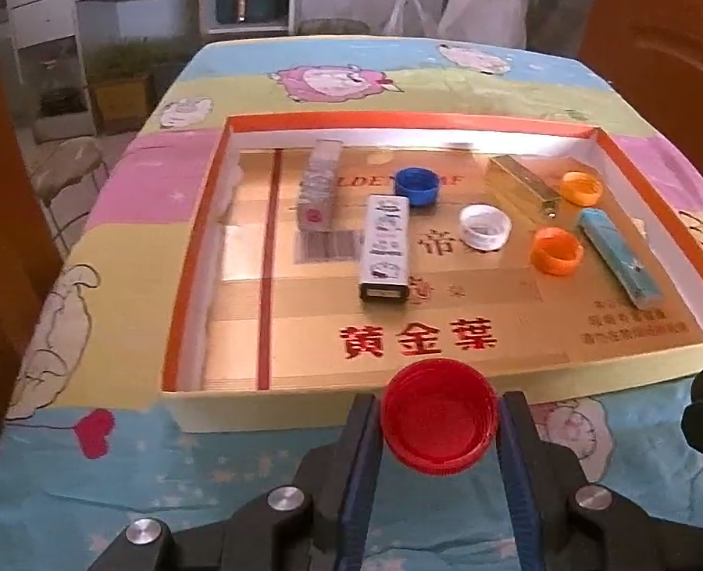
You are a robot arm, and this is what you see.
estimated depth of the spot at pixel (x=219, y=48): 55.3 cm.
the spot at pixel (x=554, y=256) depth estimate: 27.2 cm.
the spot at pixel (x=237, y=58) range from camera: 51.5 cm.
